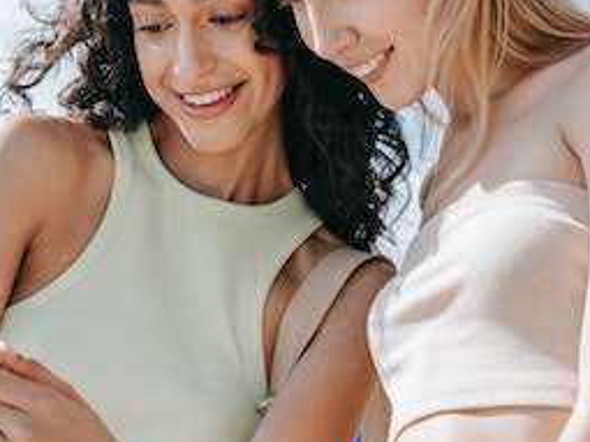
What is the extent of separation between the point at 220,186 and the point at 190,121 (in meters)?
0.17

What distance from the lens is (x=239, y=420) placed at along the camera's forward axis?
9.17ft

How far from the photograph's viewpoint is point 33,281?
2.82 m

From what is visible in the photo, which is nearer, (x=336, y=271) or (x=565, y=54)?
(x=565, y=54)

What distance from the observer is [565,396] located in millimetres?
2135

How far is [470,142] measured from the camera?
2473 mm

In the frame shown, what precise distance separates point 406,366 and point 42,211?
2.36 feet

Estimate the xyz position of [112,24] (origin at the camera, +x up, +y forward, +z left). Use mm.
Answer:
(324, 3037, 301)

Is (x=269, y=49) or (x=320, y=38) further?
(x=269, y=49)

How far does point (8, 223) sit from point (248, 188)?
473mm

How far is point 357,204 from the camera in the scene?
121 inches

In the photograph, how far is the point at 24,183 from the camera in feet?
9.11

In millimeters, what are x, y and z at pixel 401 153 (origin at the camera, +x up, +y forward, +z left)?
(118, 3224, -187)

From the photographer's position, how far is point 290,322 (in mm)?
2838

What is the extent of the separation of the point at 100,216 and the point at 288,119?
413mm

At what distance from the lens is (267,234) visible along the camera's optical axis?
298 centimetres

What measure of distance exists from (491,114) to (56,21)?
100 centimetres

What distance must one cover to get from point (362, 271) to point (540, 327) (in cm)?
73

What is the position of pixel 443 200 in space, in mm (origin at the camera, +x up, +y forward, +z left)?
(28, 2455, -199)

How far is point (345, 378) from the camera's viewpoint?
275 centimetres

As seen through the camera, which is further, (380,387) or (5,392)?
(380,387)
